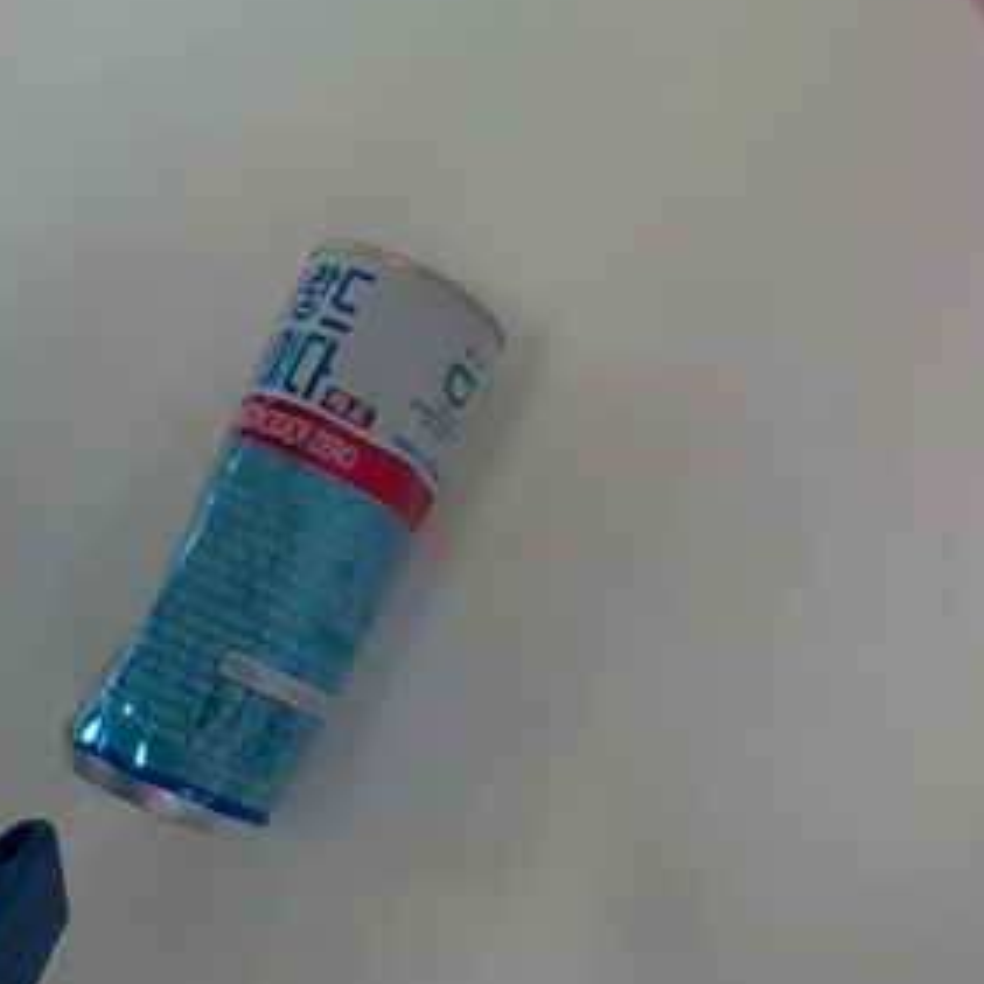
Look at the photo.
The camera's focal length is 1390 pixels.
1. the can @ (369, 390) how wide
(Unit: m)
0.046m
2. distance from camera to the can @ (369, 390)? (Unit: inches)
12.0in
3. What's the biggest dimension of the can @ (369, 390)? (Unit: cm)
13.2cm
